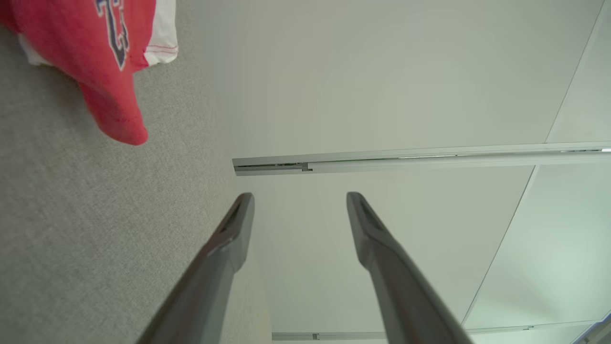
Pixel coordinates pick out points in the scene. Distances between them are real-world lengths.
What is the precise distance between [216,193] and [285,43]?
1.510ft

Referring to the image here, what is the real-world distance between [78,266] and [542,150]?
42.83 inches

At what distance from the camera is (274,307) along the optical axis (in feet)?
3.794

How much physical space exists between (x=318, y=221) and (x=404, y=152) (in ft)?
1.264

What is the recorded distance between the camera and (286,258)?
98.4cm

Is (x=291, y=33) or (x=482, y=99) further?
(x=482, y=99)

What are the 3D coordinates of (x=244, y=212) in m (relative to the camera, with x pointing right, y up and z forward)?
(-0.024, -0.012, 0.091)

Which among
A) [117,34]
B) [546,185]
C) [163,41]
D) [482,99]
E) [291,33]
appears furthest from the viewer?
[546,185]

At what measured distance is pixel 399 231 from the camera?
0.903 metres

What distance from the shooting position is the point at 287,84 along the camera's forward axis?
24.99 inches

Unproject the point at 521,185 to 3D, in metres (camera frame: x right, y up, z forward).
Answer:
(0.768, -0.011, 0.801)

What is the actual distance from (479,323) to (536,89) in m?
1.248

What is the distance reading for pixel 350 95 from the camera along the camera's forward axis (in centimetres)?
65.1

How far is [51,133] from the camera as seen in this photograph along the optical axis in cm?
11.3

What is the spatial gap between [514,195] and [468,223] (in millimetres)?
184

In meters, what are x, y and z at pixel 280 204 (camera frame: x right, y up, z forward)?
(-0.089, -0.080, 0.843)

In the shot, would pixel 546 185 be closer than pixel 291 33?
No

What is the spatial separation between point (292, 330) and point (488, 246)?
3.431ft

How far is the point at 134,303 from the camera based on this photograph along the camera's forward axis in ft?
0.521

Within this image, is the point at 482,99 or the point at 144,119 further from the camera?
the point at 482,99

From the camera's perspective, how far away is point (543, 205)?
0.848 meters

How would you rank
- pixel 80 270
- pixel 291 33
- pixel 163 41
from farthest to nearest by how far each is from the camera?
1. pixel 291 33
2. pixel 163 41
3. pixel 80 270

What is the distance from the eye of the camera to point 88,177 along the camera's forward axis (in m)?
0.132
